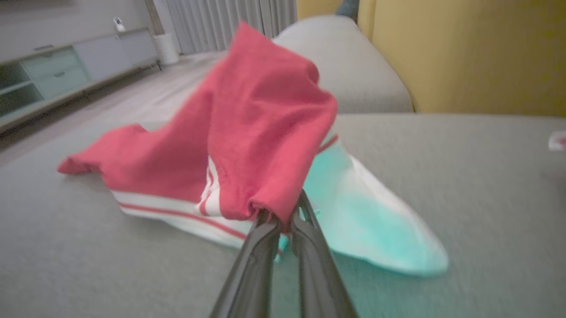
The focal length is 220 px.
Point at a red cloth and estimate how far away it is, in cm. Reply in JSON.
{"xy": [239, 141], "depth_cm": 10.4}
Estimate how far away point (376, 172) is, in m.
0.20
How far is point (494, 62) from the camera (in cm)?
33.6
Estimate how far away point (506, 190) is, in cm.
16.6
